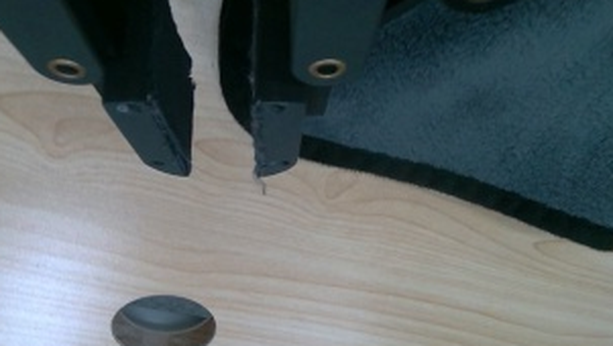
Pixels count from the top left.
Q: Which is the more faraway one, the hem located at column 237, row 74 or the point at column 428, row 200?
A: the point at column 428, row 200
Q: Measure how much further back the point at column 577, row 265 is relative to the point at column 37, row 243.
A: 2.5 inches
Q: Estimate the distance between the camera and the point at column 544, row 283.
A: 9.4 inches
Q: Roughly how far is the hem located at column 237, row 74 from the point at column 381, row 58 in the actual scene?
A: 1.7 inches
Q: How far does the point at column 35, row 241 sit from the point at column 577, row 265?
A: 9.9 inches
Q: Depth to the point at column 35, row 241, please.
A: 6.7 inches
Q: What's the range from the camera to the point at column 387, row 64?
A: 5.4 inches
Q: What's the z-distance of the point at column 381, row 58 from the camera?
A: 5.3 inches
